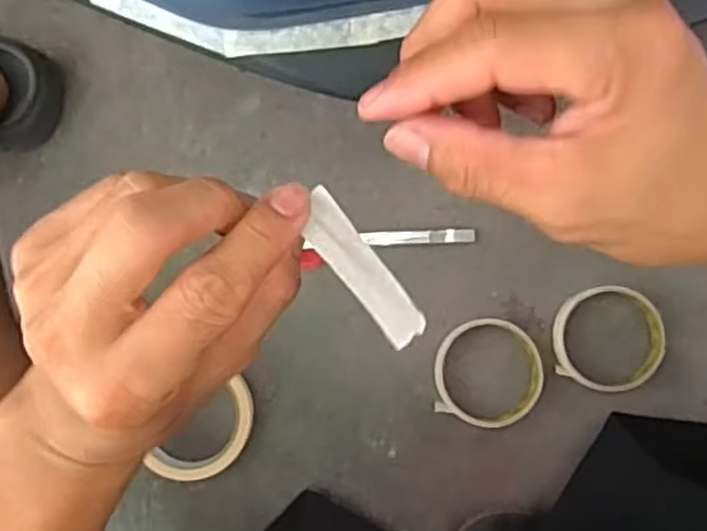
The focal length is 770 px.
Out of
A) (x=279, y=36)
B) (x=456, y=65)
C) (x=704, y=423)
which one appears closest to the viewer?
(x=456, y=65)

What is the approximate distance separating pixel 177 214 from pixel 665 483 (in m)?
0.433

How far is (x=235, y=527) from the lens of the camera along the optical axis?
24.31 inches

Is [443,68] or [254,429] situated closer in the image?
[443,68]

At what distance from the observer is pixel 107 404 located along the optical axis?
0.751ft

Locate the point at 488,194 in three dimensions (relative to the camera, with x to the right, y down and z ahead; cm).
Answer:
(4.3, -2.2, 24.2)

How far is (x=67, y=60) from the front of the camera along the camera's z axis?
0.645 meters

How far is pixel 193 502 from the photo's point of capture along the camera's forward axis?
2.036ft

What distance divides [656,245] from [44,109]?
51.2 cm

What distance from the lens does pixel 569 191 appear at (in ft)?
0.774

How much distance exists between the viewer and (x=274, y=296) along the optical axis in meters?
0.259

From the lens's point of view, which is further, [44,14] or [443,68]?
[44,14]

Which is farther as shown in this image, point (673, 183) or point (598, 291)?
point (598, 291)

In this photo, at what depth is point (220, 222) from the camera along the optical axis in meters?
0.236

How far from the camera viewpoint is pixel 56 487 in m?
0.285

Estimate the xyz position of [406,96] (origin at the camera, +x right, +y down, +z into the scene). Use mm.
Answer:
(16, -51, 231)

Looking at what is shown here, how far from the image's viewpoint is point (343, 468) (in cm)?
62.7

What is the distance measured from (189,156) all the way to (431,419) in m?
0.295

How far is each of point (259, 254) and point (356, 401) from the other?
16.09 inches

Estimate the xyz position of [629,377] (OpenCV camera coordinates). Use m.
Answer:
(0.227, 0.092, 0.630)

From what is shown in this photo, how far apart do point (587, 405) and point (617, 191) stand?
436mm

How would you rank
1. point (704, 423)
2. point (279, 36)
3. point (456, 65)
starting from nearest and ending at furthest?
1. point (456, 65)
2. point (279, 36)
3. point (704, 423)

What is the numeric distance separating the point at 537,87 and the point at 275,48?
0.252 m
